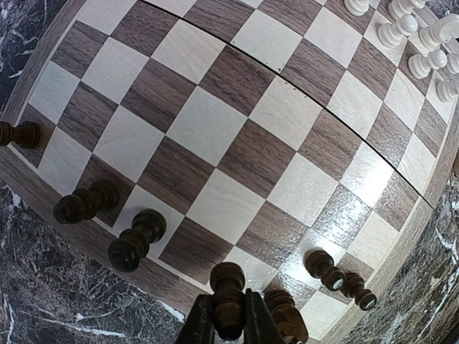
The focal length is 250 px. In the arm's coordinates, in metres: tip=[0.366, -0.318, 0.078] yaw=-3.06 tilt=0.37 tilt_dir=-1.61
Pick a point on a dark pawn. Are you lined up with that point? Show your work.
Dark pawn: at (126, 250)
Spot straight below the gripper: (225, 267)
Offset right in the image ~ -0.036 m
Offset up in the image ~ 0.027 m
Image right, in the arm's axes = (cos(yaw), sin(yaw)) = (cos(-3.06), sin(-3.06)) = (-0.997, -0.082)
Image up, in the arm's axes = (-sin(yaw), cos(yaw)) = (0.082, -0.997)
Move = offset right * image right + offset up * image up = -0.036 * (-0.997, -0.082) + 0.027 * (0.082, -0.997) = (0.038, -0.024) m
Goal = tip + move = (0.366, -0.318) + (0.038, -0.024) = (0.404, -0.342) m
Length of the move = sqrt(0.038**2 + (-0.024)**2) = 0.045 m
Lined up (within 0.02 m)? 0.045 >= 0.02, so no
